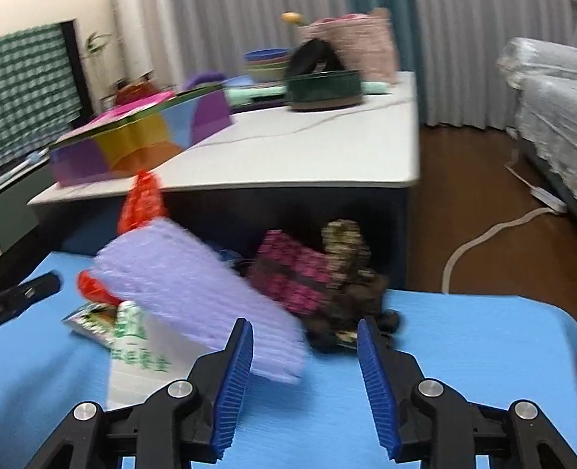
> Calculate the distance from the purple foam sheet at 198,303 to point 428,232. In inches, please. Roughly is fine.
33 in
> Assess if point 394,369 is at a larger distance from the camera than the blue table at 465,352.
No
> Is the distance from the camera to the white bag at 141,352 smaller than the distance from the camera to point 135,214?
Yes
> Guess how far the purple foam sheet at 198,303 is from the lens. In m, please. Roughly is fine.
0.18 m
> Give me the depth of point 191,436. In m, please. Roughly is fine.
0.06 m
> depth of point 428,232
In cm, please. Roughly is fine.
88 cm
